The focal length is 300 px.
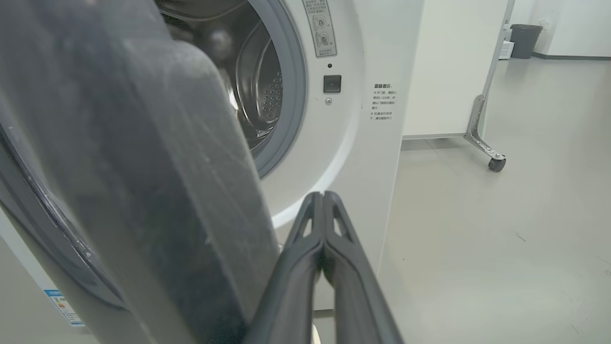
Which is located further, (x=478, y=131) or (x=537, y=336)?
(x=478, y=131)

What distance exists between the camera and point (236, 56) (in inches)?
25.64

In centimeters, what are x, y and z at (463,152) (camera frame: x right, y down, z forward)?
(63.5, -7.6, 116.8)

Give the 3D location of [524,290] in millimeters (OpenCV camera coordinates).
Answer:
(484, 263, 638)

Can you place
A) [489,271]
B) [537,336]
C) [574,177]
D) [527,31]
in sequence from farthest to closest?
[527,31], [574,177], [489,271], [537,336]

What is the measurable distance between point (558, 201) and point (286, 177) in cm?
95.4

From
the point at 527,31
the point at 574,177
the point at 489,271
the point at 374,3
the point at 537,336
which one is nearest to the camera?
the point at 374,3

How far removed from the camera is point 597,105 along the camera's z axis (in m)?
1.61

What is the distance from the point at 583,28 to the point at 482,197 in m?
3.06

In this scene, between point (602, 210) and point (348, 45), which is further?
point (602, 210)

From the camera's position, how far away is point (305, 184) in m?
0.43

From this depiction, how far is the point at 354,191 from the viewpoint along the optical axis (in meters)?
0.42

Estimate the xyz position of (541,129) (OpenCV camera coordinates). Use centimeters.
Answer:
(113.2, -20.3, 134.6)

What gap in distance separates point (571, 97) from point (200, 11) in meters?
2.22

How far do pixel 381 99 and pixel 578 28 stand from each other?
362.7cm

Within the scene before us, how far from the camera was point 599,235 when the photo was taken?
0.76 meters

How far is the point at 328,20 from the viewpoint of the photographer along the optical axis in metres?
0.31

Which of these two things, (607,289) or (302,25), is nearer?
(302,25)

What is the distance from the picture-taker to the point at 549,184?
3.184 ft

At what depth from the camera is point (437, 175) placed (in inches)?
40.64

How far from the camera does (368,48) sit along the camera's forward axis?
316 millimetres

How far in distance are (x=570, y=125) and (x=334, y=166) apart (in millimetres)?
1633

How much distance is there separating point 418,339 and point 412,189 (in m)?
0.50
